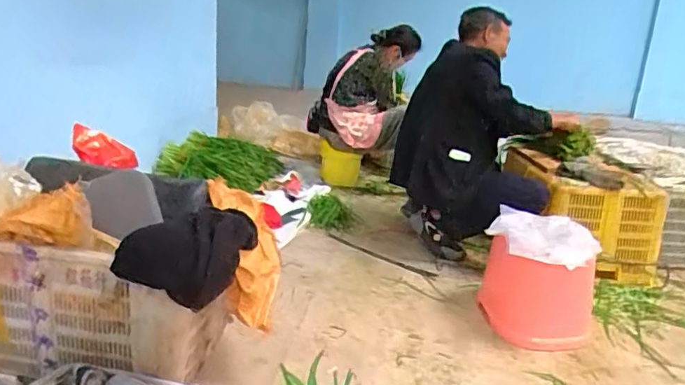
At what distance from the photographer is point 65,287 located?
1128mm

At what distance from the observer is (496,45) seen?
75.27 inches

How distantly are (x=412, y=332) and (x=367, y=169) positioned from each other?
1324 mm

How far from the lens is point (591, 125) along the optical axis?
2311 millimetres

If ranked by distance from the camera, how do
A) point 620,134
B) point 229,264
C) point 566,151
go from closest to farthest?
point 229,264 < point 566,151 < point 620,134

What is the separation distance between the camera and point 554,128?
2.003 metres

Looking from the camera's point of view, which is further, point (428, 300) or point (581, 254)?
point (428, 300)

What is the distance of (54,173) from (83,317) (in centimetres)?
46.4

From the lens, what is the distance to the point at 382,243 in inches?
81.17

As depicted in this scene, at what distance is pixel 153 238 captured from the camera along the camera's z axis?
3.674 ft

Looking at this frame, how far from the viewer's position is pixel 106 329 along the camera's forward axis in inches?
45.24

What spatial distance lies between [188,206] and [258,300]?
0.295 meters

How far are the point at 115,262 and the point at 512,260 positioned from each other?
1.441 m

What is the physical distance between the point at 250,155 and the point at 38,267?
5.044ft

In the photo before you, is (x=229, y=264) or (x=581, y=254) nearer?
(x=229, y=264)

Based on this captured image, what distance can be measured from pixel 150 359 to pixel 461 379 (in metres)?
0.748

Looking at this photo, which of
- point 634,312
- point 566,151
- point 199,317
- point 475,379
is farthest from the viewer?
point 566,151

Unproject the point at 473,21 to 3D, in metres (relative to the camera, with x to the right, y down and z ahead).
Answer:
(0.480, -0.627, 2.020)

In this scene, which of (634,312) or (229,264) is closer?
(229,264)

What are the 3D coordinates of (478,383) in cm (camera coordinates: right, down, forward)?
(33.4, 47.0, 137.1)

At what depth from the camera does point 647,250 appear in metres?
1.854

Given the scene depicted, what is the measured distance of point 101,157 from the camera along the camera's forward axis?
1.503 meters

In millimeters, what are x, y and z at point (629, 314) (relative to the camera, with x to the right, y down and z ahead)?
(883, 376, 1731)
